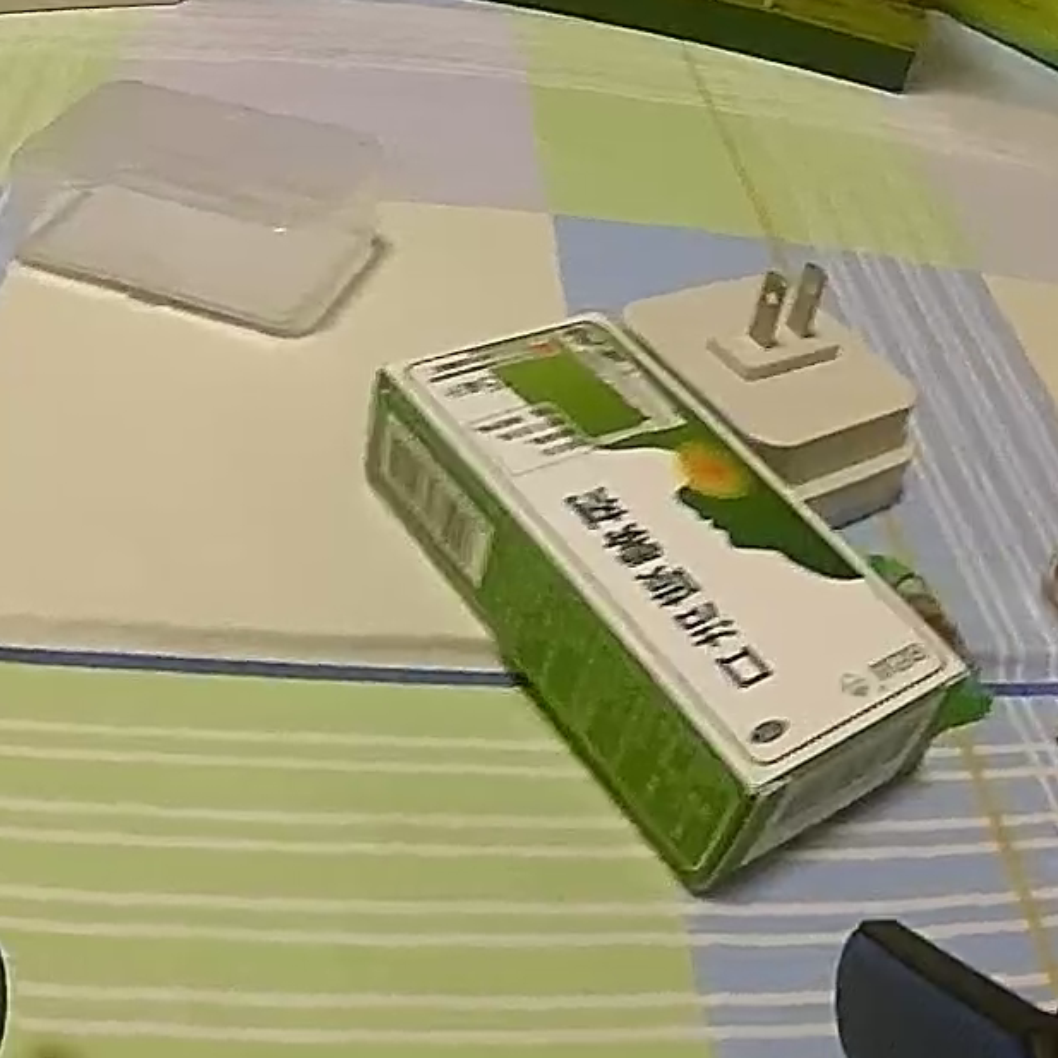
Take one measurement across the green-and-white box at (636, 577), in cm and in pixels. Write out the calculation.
Physical size: about 6.0 cm
Edges: (518, 672), (766, 473)
Size in pixels = sqrt((766 - 518)^2 + (672 - 473)^2) = 318 px
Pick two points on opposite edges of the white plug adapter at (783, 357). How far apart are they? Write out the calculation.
Physical size: about 6.1 cm
Edges: (708, 285), (904, 473)
Size in pixels = sqrt((904 - 708)^2 + (473 - 285)^2) = 272 px
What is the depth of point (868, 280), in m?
0.355
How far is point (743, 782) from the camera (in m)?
0.186
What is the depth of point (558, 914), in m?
0.200
